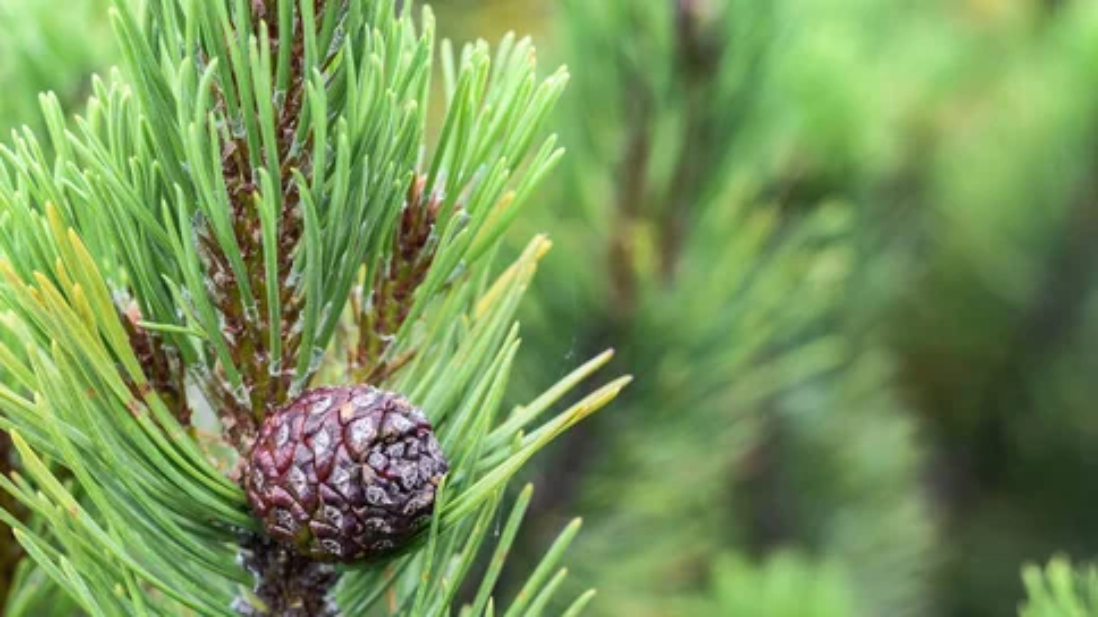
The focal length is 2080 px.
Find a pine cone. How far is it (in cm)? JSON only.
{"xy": [345, 472], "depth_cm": 33.2}
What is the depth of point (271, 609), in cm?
35.6
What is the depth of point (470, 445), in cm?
34.9
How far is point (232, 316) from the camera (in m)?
0.346
